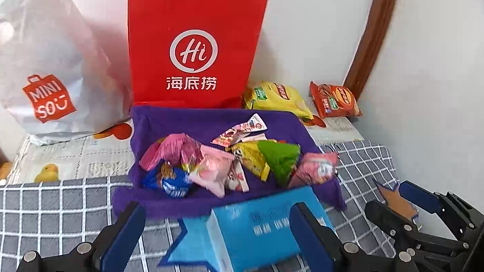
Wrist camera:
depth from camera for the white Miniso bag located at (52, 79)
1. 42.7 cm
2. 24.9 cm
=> 2
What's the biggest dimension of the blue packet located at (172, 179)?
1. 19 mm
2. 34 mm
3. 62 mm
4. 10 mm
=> 3
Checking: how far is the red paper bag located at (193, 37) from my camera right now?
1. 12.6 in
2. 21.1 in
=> 1
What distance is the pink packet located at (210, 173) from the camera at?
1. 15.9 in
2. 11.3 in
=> 2
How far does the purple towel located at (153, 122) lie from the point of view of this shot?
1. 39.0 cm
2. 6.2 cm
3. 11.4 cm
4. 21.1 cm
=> 1
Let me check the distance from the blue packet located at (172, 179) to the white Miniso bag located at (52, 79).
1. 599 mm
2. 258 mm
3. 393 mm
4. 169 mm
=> 2
